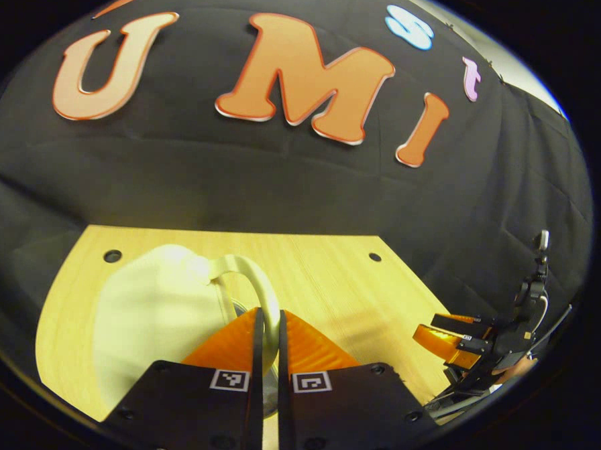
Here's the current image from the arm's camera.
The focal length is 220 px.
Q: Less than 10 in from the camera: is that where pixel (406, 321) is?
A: no
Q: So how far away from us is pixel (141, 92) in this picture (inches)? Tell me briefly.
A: The depth is 9.8 in.
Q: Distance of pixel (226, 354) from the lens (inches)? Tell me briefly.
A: Around 3.1 in.
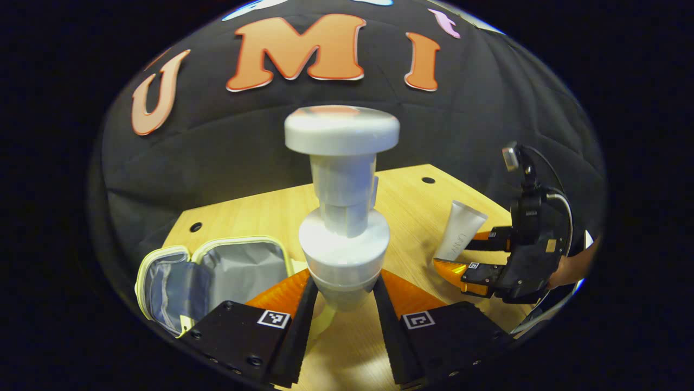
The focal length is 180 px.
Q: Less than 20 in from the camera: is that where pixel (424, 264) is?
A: yes
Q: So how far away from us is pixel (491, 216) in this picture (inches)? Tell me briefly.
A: The depth is 15.3 in.
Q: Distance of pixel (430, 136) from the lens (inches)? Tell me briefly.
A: Around 23.0 in.
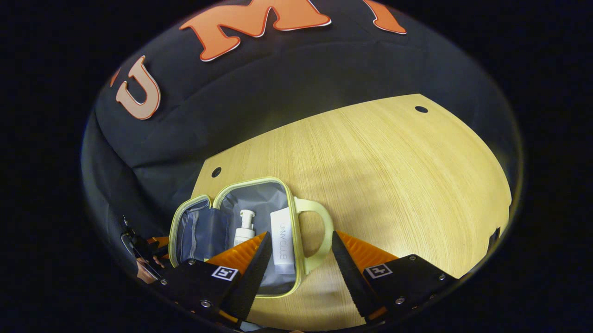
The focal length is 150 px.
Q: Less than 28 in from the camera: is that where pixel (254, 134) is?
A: yes
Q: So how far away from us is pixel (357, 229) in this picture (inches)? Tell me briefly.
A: The depth is 9.8 in.
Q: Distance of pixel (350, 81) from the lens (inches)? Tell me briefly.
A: Around 14.1 in.
